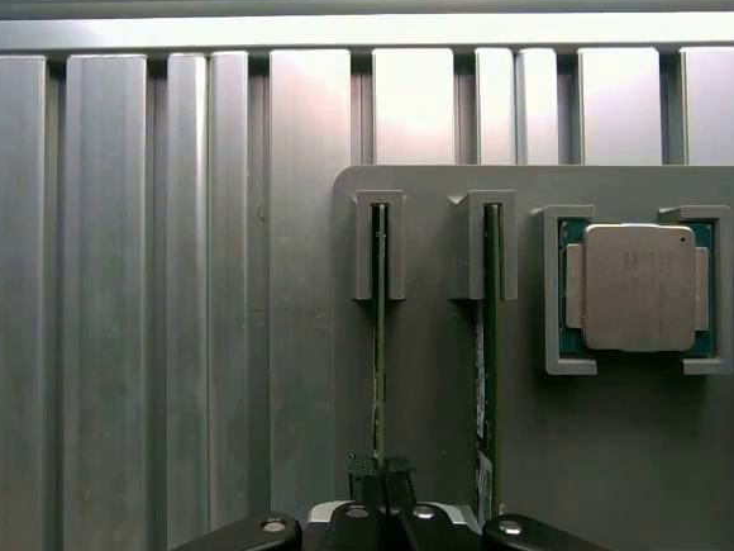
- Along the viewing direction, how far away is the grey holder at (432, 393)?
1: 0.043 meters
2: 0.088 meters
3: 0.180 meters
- 3
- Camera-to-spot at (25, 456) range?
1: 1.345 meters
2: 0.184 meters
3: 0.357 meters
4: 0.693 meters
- 2
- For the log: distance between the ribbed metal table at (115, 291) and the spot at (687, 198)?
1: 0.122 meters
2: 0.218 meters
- 2
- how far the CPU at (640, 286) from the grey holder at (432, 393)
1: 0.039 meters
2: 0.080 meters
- 2
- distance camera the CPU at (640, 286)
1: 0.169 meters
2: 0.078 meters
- 1
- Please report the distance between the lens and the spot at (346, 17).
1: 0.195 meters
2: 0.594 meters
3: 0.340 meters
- 1
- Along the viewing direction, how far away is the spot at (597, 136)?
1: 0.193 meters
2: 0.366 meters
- 1
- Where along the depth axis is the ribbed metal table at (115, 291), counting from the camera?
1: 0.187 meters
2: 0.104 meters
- 1
